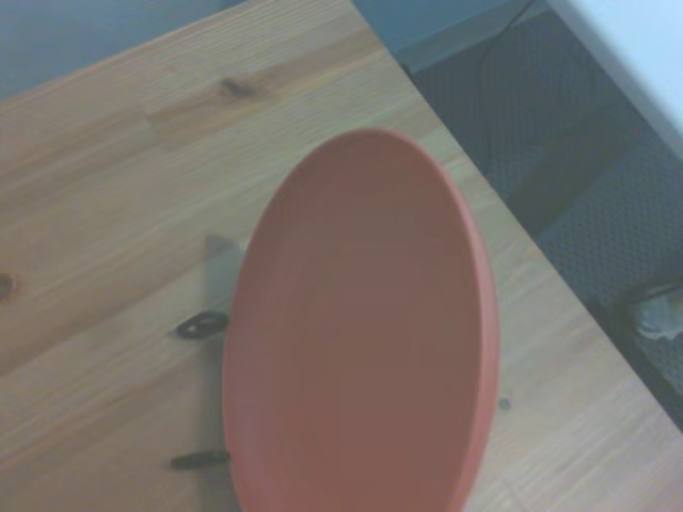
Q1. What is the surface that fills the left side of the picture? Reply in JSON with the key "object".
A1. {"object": "wooden tabletop"}

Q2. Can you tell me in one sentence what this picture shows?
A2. A reddish-pink oval dish sits on a light wooden tabletop, with two dark gripper tips at its left edge and a grey floor visible beyond the table.

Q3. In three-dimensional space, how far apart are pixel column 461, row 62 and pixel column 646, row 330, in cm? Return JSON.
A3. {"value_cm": 64.6}

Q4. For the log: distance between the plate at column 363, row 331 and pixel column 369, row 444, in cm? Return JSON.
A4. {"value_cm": 5.2}

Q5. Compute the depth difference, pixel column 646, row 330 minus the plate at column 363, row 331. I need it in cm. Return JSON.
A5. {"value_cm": 90.4}

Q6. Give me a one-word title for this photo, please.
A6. Dish

